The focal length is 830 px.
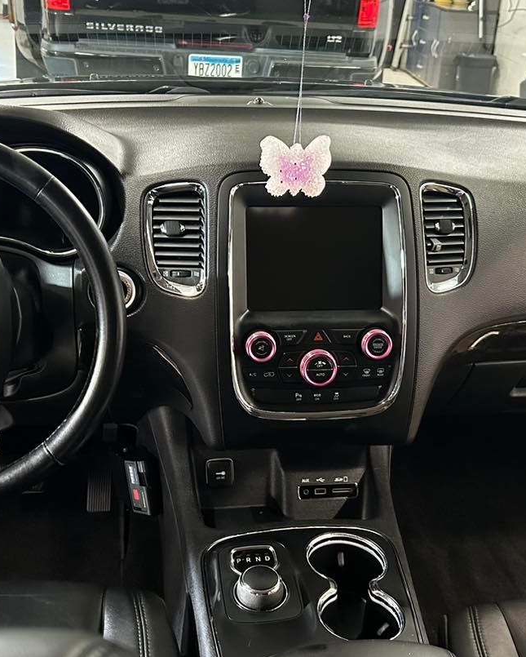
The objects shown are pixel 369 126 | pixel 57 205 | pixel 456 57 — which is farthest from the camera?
pixel 456 57

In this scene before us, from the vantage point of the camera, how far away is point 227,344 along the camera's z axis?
1434mm

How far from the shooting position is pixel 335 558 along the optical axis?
151cm

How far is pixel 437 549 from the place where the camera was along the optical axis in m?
2.13

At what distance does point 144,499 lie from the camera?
1719 mm

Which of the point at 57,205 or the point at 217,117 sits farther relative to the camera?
the point at 217,117

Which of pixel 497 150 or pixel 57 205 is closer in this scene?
pixel 57 205

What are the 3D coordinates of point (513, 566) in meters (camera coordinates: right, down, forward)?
(0.64, 0.61, 2.10)

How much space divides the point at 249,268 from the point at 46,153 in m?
0.39

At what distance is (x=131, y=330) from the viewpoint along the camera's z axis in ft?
4.76

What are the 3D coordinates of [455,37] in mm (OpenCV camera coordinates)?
(1095, -1649, 4782)

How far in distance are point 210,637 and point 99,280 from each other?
24.0 inches

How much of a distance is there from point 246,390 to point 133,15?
1.05 metres

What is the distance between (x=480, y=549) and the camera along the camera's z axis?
214 centimetres

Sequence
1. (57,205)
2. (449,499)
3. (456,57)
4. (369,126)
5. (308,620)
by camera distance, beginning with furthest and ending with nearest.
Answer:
(456,57)
(449,499)
(369,126)
(308,620)
(57,205)

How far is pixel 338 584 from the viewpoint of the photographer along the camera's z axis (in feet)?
4.93

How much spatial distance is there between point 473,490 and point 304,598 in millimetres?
1109

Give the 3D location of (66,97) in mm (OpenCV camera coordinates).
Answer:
(-374, -439, 1609)

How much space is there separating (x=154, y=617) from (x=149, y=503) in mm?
561

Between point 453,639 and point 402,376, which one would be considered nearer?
point 453,639

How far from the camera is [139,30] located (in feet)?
6.57

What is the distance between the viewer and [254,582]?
135 centimetres

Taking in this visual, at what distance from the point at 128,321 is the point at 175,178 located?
0.26m
